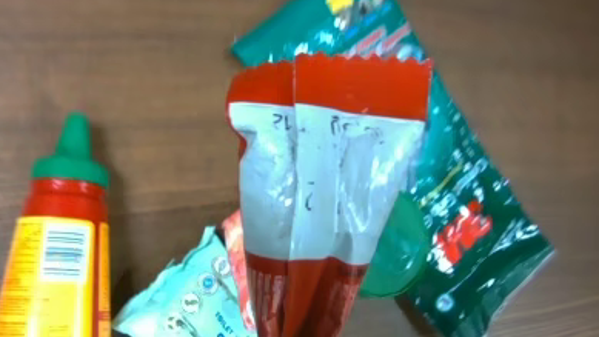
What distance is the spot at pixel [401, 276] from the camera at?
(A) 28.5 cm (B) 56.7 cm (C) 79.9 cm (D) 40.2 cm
A
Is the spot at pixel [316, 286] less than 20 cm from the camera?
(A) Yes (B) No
A
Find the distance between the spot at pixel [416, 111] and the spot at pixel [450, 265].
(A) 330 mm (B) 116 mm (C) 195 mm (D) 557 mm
A
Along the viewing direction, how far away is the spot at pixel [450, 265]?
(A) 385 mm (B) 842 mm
A
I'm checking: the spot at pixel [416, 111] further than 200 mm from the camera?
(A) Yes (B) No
B
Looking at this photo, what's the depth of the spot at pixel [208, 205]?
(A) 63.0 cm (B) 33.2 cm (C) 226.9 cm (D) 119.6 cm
B
